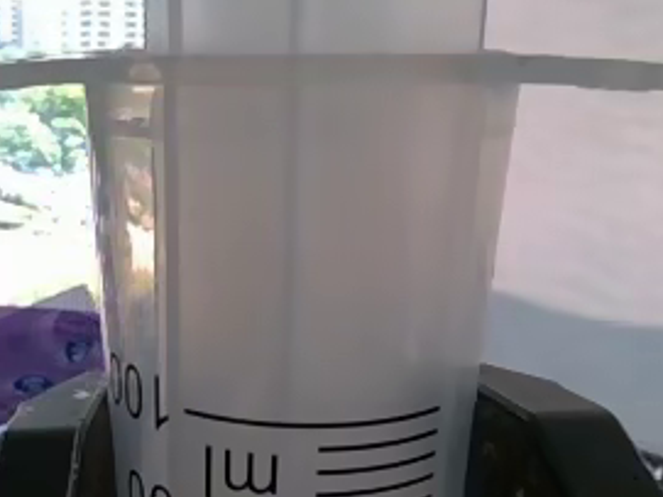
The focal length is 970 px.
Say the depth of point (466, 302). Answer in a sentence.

Measured from the camera, point (466, 302) is 0.083 m away.

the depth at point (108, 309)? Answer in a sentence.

The photo places point (108, 309) at a depth of 0.083 m.

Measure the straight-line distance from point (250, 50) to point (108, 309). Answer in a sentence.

Taking depth into account, point (250, 50) and point (108, 309) are 0.025 m apart.

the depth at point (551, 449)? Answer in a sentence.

From the viewpoint of this photo, point (551, 449) is 0.079 m away.

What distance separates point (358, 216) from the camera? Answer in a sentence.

The camera is separated from point (358, 216) by 0.076 m.

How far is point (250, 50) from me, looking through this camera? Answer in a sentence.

Point (250, 50) sits 0.077 m from the camera.

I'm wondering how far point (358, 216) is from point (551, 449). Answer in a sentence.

The actual distance between point (551, 449) and point (358, 216) is close to 0.024 m.

